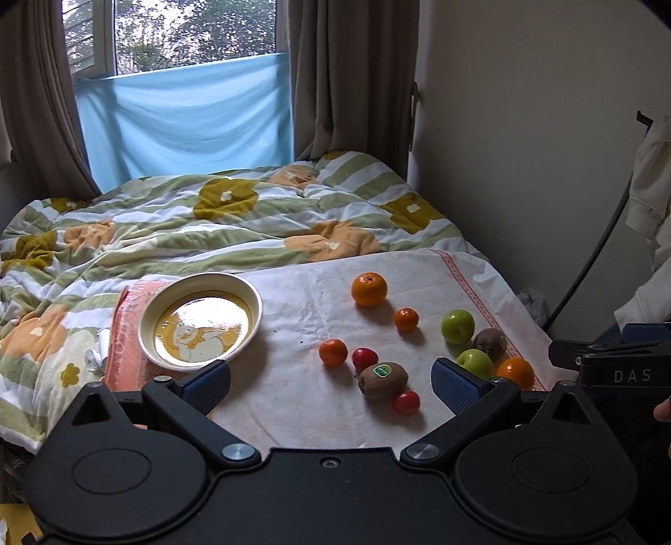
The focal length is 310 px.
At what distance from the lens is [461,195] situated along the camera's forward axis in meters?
1.235

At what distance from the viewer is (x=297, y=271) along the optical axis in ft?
1.878

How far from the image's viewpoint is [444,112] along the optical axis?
118.4cm

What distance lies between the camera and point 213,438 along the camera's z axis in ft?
0.217

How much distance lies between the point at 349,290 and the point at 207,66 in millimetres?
1423

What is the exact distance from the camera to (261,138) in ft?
4.945

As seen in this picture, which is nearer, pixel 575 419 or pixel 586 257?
pixel 575 419

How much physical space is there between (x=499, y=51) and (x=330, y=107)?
76.9cm

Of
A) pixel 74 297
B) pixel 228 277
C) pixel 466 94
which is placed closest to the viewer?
pixel 228 277

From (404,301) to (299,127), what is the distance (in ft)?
3.885

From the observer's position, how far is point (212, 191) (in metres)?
1.104

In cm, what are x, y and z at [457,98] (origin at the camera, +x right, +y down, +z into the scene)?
(54.1, -82.1, 106.8)

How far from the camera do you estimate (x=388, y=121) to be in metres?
1.431

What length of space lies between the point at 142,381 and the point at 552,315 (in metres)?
0.905

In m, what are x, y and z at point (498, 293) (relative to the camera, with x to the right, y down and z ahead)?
(0.302, 0.003, 0.507)

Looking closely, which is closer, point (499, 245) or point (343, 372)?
point (343, 372)

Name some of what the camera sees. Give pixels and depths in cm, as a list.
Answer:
- cream bowl (252,294): 47.6 cm
- striped flower quilt (168,227): 99.3 cm
- white cloth (302,306): 50.3 cm

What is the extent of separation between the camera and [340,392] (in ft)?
1.280
